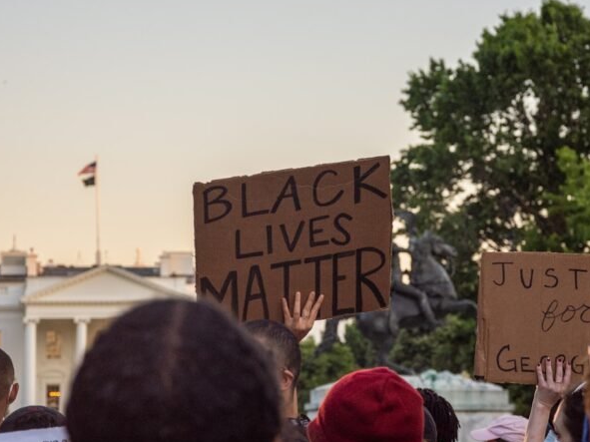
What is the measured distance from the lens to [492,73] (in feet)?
129

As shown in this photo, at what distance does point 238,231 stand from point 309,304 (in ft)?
1.61

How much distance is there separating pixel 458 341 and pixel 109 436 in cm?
3573

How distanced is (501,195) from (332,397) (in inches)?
1451

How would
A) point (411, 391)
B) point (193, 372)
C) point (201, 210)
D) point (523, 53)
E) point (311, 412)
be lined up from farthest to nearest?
1. point (523, 53)
2. point (311, 412)
3. point (201, 210)
4. point (411, 391)
5. point (193, 372)

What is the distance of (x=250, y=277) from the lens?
5211 mm

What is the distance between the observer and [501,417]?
6104mm

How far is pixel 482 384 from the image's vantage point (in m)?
18.6

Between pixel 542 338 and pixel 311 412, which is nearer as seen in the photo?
pixel 542 338

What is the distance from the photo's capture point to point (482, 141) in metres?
38.7

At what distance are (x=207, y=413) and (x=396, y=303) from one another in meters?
20.3

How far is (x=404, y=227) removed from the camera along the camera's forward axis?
24.0m

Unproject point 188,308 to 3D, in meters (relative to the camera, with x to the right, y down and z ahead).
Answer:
(-0.12, 0.10, 1.83)

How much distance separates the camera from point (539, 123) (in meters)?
39.3

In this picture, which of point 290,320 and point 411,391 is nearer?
point 411,391

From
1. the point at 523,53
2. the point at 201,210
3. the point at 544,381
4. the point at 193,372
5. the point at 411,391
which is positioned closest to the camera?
the point at 193,372

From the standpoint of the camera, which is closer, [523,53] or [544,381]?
[544,381]

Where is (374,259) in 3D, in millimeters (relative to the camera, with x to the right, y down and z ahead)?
(268, 131, 5263)

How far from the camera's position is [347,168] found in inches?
210

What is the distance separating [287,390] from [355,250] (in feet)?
4.71

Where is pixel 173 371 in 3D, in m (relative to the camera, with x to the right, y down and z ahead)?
(-0.14, 0.17, 1.76)

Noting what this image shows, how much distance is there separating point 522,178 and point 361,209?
34.2 m

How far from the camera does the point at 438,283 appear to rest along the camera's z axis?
73.6 ft
